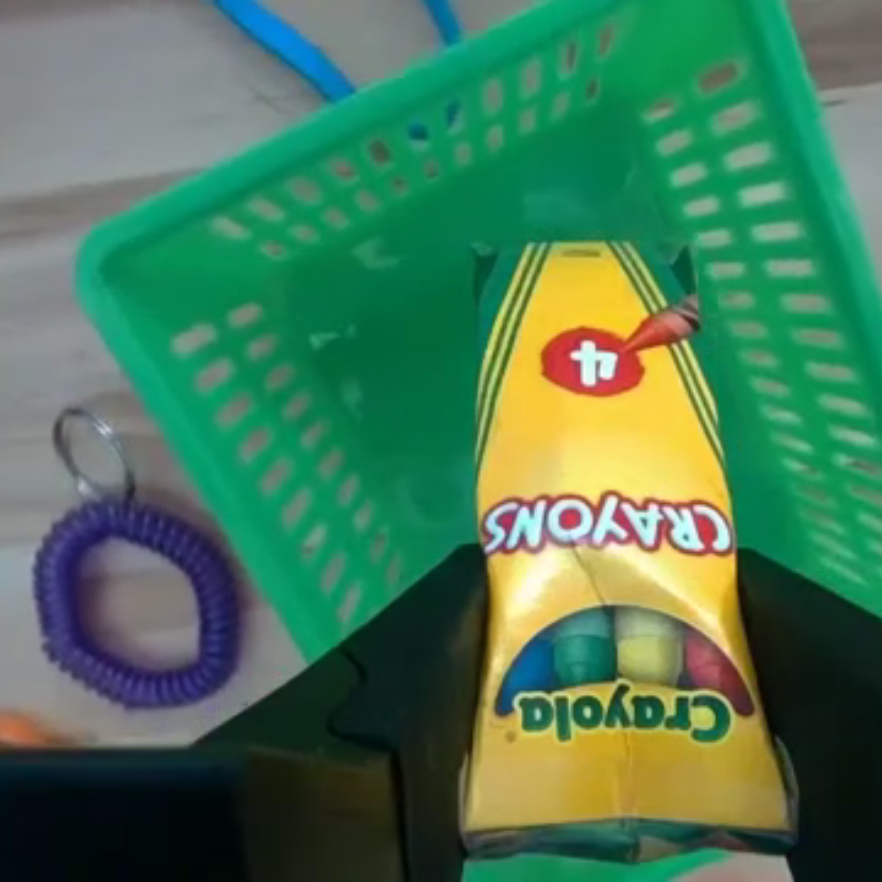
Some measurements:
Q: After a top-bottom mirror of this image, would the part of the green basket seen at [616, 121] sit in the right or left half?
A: right
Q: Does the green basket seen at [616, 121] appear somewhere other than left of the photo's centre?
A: yes
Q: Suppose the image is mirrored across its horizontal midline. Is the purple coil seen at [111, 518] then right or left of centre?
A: left
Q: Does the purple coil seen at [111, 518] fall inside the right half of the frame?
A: no
